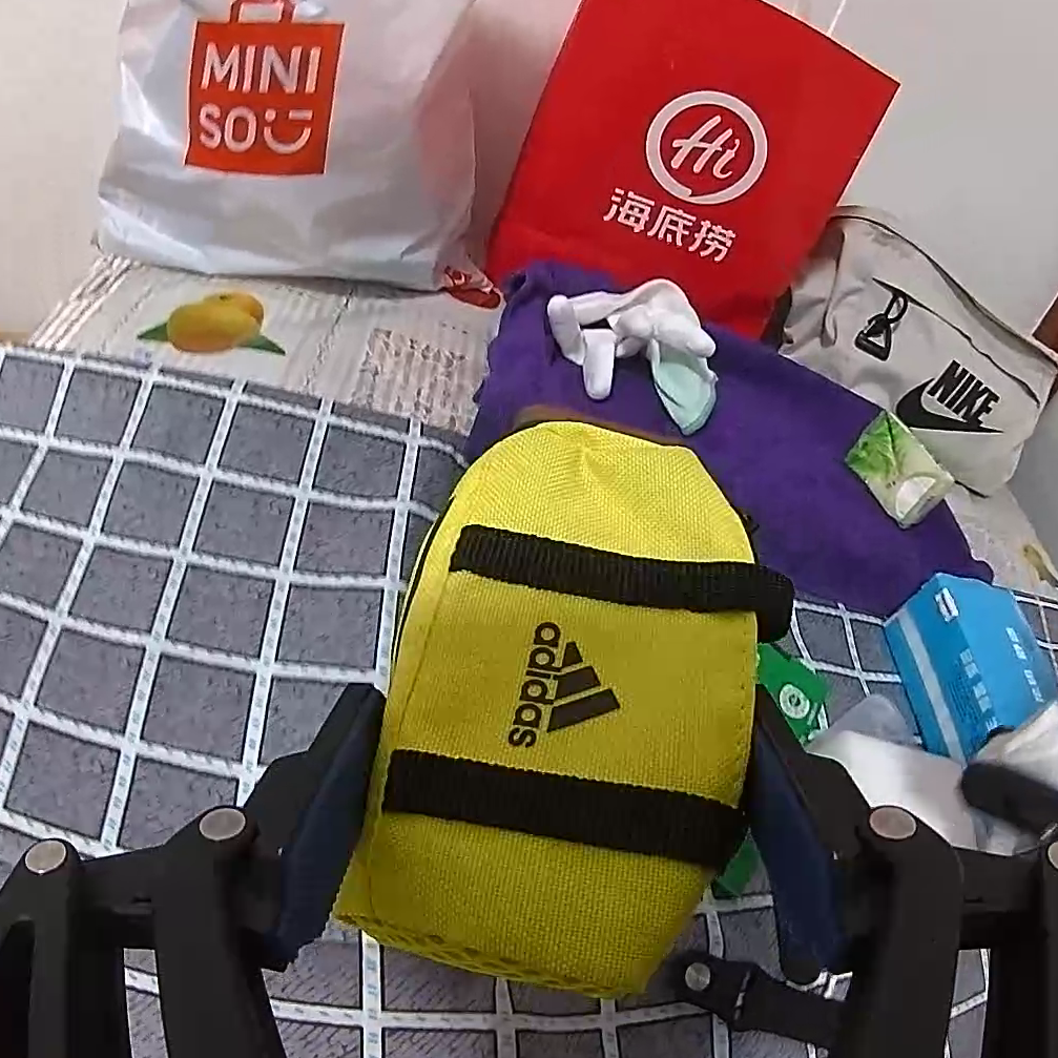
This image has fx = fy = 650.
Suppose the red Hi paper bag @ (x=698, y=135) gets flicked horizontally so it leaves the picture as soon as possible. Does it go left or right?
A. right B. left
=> A
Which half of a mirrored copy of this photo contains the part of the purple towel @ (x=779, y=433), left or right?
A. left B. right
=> A
